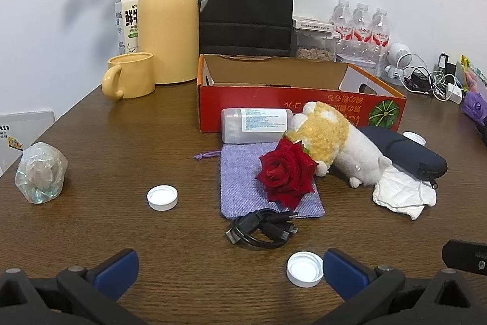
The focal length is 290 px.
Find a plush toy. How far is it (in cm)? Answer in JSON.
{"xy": [331, 140], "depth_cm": 26.5}
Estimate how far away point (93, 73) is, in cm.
83.4
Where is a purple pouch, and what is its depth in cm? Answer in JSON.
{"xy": [475, 106], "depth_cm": 55.1}
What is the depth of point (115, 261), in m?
0.119
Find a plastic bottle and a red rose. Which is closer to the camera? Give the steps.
Plastic bottle: pixel (247, 126), depth ≈ 33.0 cm
Red rose: pixel (287, 170), depth ≈ 24.4 cm
Compare the depths: 24.4 < 33.0
Closer: red rose
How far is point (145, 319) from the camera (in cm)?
17.9
